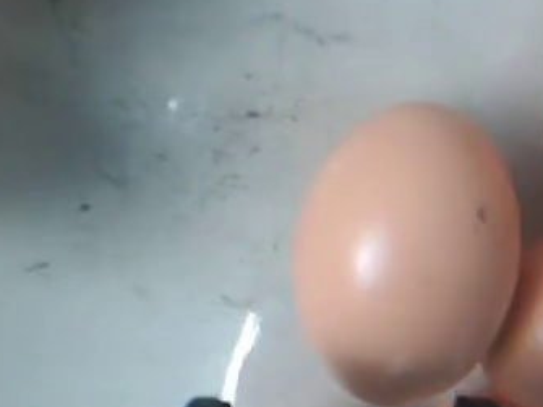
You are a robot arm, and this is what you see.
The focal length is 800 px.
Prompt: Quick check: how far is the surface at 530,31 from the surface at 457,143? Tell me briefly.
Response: Just about 0.042m.

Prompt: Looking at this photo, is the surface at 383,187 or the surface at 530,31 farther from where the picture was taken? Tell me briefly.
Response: It would be the surface at 530,31.

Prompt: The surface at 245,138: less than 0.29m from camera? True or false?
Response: True.

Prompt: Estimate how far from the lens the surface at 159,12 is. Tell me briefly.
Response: It's about 0.157m away.

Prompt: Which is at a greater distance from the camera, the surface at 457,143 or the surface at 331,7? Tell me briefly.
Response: That's the surface at 331,7.

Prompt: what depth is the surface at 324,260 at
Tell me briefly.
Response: I'd say 0.127m.

